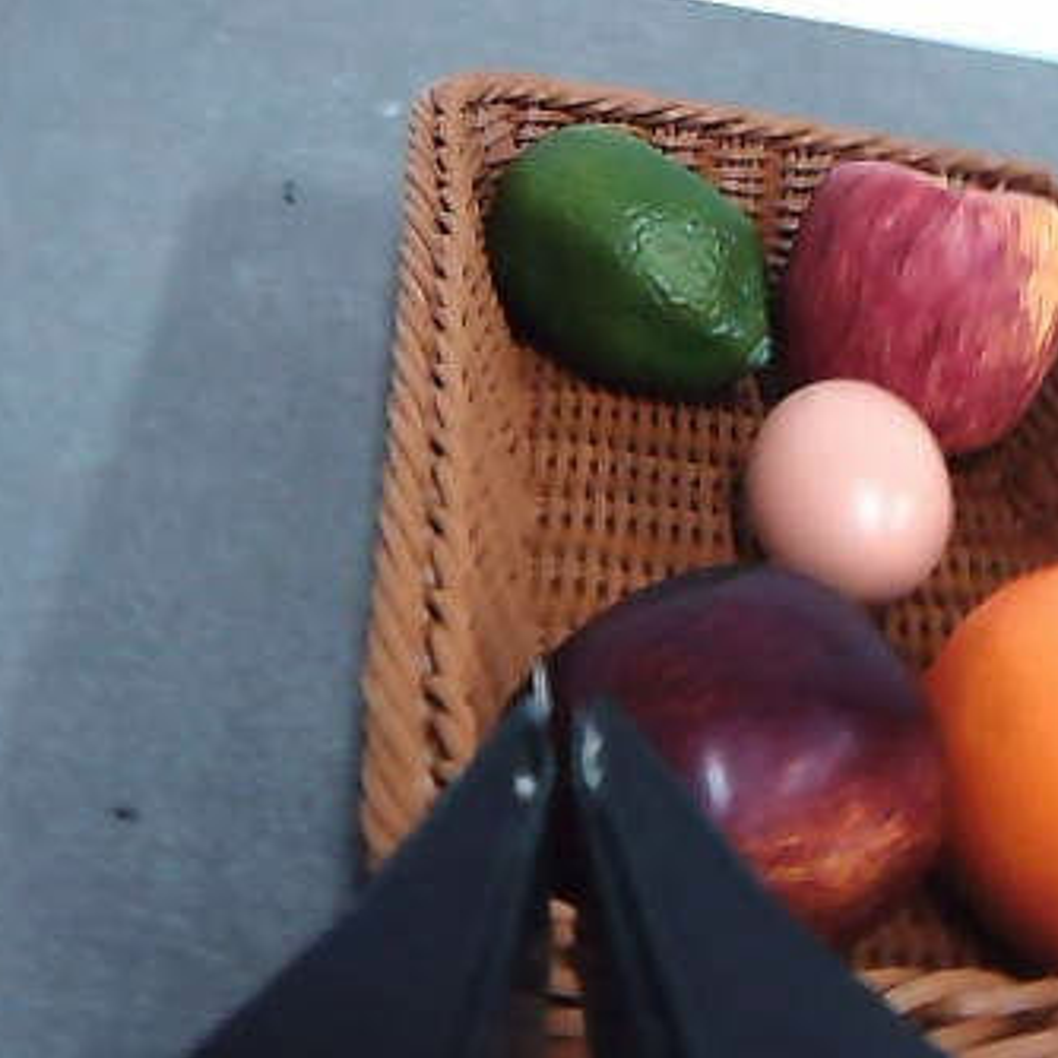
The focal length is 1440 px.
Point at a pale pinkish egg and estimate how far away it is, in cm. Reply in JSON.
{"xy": [847, 483], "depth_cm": 30.0}
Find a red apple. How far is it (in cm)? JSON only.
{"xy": [926, 289], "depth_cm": 33.7}
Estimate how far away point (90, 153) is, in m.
0.45
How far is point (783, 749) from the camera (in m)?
0.20
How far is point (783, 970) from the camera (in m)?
0.08
